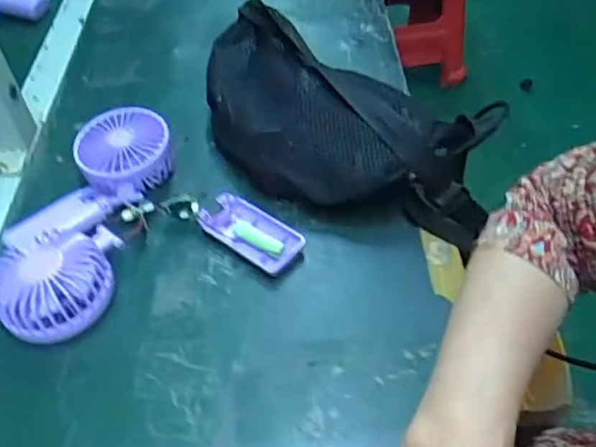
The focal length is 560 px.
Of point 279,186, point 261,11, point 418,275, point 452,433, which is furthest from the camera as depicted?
point 261,11

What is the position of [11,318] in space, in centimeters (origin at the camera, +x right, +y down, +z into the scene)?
(-21.3, 7.1, 41.7)

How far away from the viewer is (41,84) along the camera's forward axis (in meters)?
0.669

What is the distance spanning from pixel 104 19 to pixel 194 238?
0.411 m

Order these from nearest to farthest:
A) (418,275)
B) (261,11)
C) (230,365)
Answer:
(230,365)
(418,275)
(261,11)

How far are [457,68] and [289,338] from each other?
1.769m

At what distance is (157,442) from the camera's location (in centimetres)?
38.1

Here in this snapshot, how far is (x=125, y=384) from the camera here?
0.414 metres

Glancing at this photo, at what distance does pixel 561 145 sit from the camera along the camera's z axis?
183.8 centimetres

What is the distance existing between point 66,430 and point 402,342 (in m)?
0.248

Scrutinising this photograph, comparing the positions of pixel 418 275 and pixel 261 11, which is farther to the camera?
pixel 261 11

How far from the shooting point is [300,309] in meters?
0.452

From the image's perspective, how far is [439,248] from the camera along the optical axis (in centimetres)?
47.6

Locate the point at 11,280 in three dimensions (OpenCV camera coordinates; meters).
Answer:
(-0.215, 0.043, 0.422)

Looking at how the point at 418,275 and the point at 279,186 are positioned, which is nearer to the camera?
the point at 418,275

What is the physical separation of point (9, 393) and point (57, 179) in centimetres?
23.3

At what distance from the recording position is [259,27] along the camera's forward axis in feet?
1.966

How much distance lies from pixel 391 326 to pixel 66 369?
0.249 meters

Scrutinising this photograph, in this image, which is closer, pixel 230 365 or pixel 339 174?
pixel 230 365

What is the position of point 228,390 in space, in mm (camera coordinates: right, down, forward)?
(-50, 119, 401)

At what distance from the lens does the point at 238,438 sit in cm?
37.9

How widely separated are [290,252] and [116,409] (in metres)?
0.177

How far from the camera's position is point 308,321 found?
444mm
